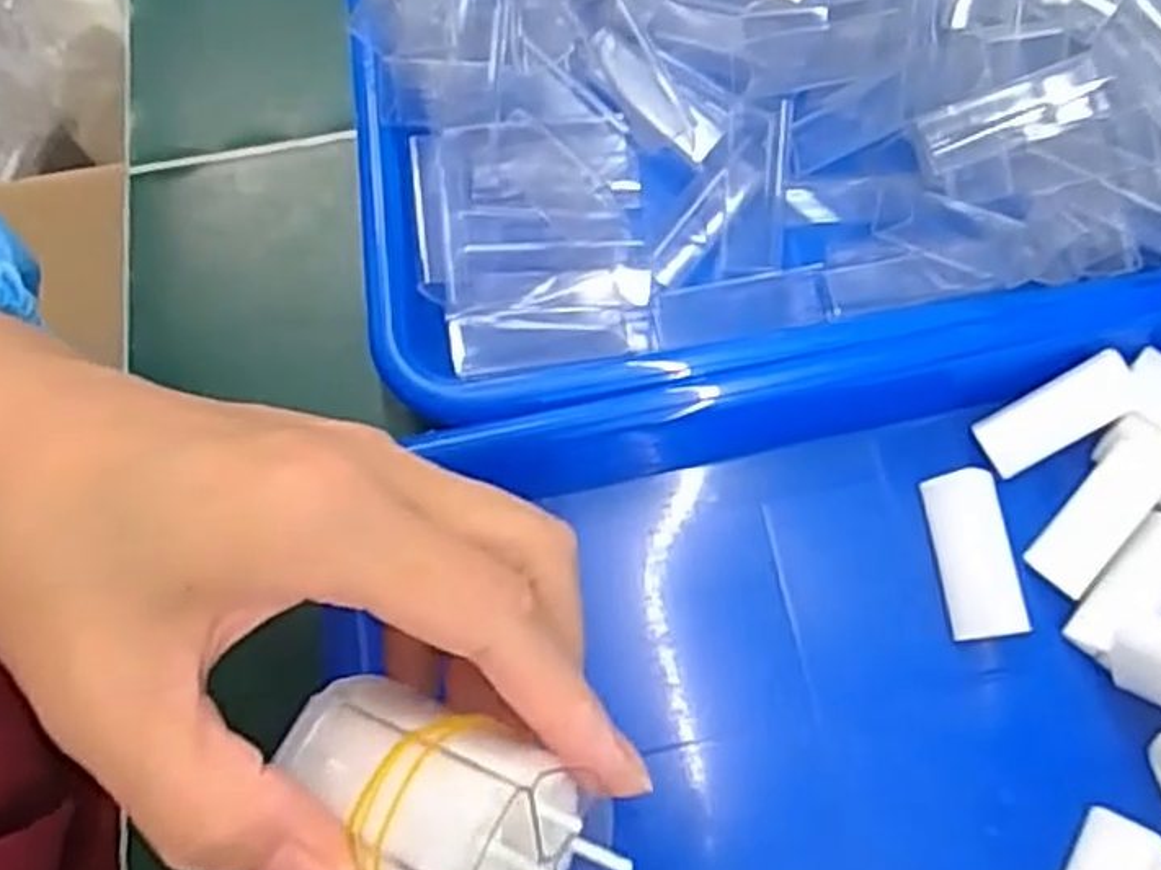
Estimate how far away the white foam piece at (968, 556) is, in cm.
30.0
